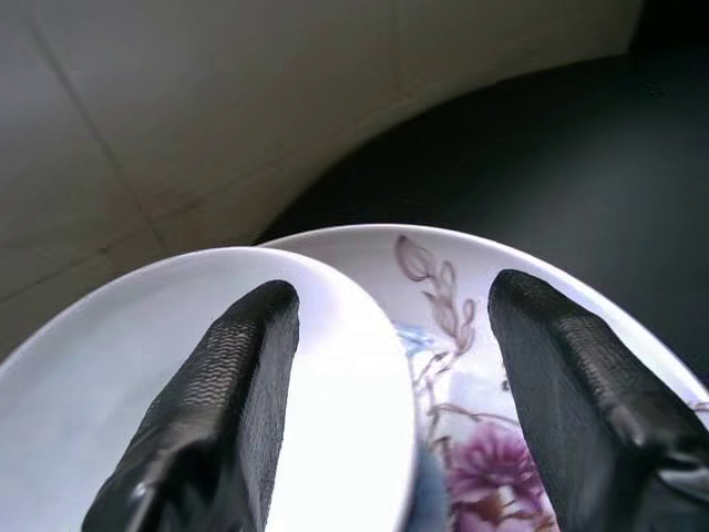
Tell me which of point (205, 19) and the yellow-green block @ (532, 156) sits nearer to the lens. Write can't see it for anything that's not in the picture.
can't see it
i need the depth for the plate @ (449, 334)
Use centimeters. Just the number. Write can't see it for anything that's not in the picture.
17
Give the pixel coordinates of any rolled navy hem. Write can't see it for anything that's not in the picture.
can't see it
